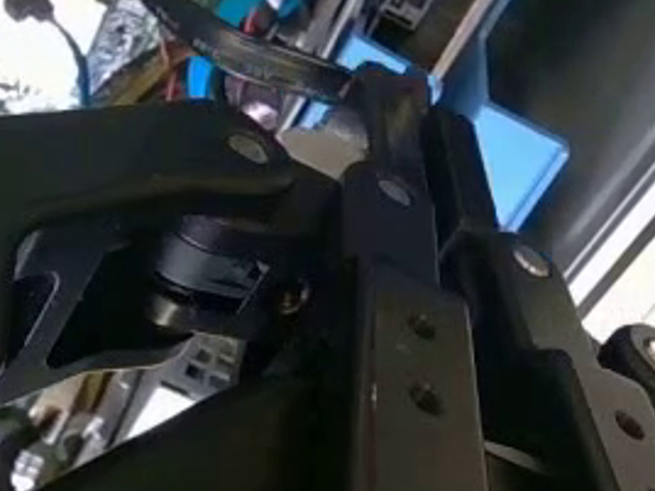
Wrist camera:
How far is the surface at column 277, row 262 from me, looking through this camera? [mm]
116 mm from the camera.
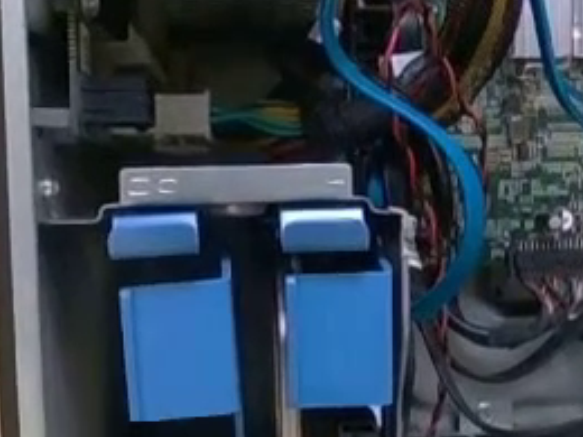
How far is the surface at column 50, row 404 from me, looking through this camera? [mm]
164 mm from the camera.
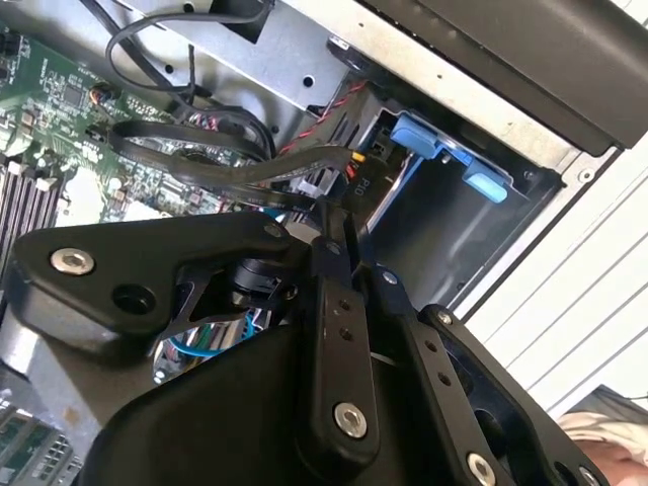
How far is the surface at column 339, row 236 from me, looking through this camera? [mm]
136 mm from the camera.
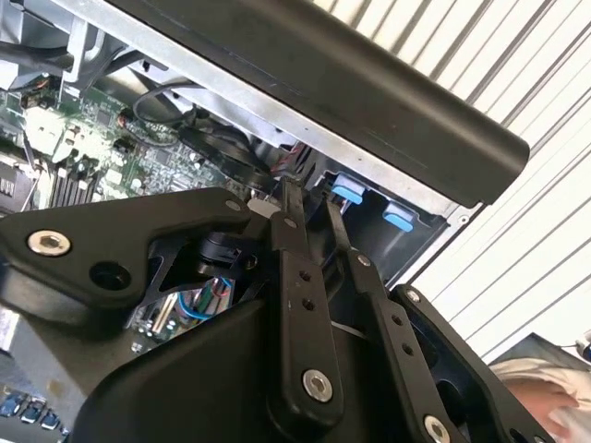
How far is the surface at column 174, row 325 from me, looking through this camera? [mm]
446 mm from the camera.
